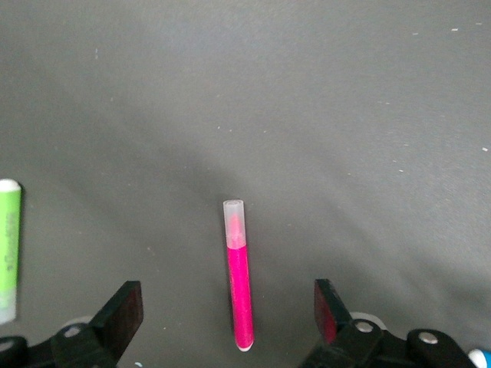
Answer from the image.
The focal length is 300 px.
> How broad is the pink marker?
About 0.016 m, judging by the image.
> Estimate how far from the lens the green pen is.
Depth: 0.242 m.
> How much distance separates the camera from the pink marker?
That's 0.234 m.
